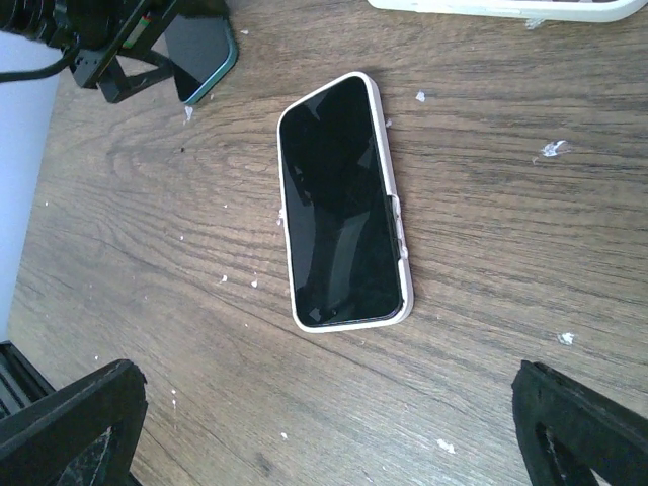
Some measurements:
<question>depth from camera for the point at column 284, row 279
Roughly is fine.</question>
<answer>About 27 cm</answer>
<question>What is the Euclidean distance between the point at column 284, row 279 and the point at column 68, row 238? Roughly is fine.</question>
<answer>About 36 cm</answer>
<question>For the log: distance between the point at column 222, row 218 and the point at column 533, row 302? Roughly is fine.</question>
<answer>About 23 cm</answer>
<question>How far is the point at column 99, row 398 located from the point at column 544, row 408? Roughly is fine.</question>
<answer>About 9 cm</answer>
<question>camera to the point at column 533, row 302 distance pls
Roughly is fine.</question>
<answer>About 18 cm</answer>
<question>Looking at this photo, what's the depth of the point at column 68, row 238? Roughly is fine.</question>
<answer>About 48 cm</answer>
<question>Please report the distance between the lens and the point at column 201, row 398. Roughly is fine.</question>
<answer>About 30 cm</answer>
